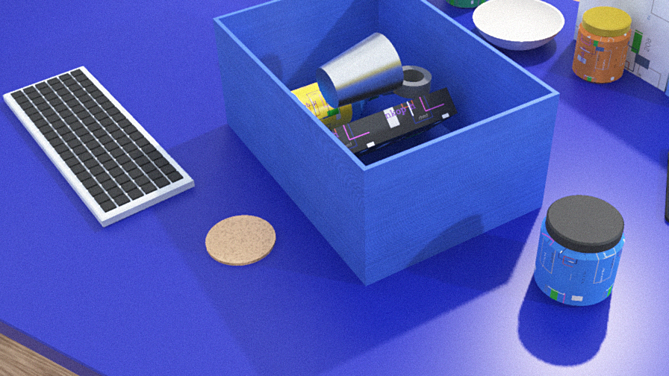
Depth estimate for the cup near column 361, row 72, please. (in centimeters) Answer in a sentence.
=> It's 107.7 centimeters away.
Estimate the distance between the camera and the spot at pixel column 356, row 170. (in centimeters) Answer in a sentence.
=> The camera is 90.6 centimeters from the spot at pixel column 356, row 170.
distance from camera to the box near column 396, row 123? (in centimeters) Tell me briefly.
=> Roughly 110.2 centimeters.
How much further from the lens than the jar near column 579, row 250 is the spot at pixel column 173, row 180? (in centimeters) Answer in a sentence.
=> My estimate is 22.2 centimeters.
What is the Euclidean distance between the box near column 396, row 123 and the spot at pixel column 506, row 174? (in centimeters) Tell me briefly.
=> About 16.3 centimeters apart.
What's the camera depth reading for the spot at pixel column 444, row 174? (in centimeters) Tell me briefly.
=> Roughly 96.0 centimeters.
